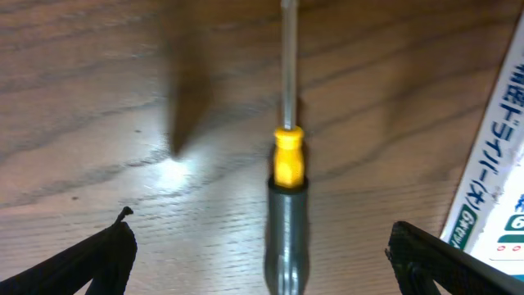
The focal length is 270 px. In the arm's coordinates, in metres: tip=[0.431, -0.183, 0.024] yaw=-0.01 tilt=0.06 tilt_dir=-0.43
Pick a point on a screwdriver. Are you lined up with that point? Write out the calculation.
Screwdriver: pixel (286, 175)
Where the gripper would land: (255, 189)
Offset right in the picture ≈ 0.012 m
Offset up in the picture ≈ 0.016 m
Picture right, in the arm's axes = (cos(yaw), sin(yaw)) = (cos(-0.01), sin(-0.01)) = (1.000, -0.010)
Picture up, in the arm's axes = (-sin(yaw), cos(yaw)) = (0.010, 1.000)
Move = offset right × picture right + offset up × picture up = 0.012 × (1.000, -0.010) + 0.016 × (0.010, 1.000) = (0.012, 0.016) m
Target = tip + move = (0.431, -0.183) + (0.012, 0.016) = (0.443, -0.167) m
Distance to move = √(0.012² + 0.016²) = 0.02000 m
Lined up (within 0.02 m)? 0.02000 ≥ 0.02, so no
